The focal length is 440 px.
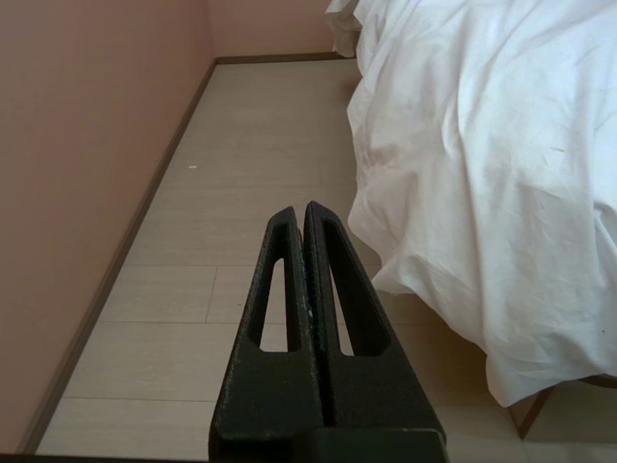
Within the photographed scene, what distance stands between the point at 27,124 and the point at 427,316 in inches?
36.61

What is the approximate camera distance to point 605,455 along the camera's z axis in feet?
2.561

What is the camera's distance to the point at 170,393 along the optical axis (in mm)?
854

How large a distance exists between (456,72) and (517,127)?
122 millimetres

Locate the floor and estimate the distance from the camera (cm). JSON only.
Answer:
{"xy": [422, 340], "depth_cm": 97.0}

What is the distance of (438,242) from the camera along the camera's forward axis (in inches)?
16.95

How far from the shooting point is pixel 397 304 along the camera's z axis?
105.2 centimetres

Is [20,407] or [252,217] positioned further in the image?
[252,217]

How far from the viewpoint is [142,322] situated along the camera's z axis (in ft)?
3.284

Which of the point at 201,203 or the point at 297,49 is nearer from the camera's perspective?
the point at 201,203

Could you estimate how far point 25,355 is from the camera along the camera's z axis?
74.2 centimetres

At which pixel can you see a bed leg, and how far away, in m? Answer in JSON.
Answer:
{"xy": [530, 411], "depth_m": 0.762}

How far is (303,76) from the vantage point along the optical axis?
2.393 metres

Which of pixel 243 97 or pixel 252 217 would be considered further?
pixel 243 97

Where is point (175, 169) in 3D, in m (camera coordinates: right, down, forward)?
(-0.501, -0.230, 1.586)

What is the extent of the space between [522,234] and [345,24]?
5.766ft

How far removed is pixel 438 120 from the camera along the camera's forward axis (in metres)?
0.455

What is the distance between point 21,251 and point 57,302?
0.527 ft

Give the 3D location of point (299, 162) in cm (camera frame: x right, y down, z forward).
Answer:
(-3.9, -25.5, 162.5)
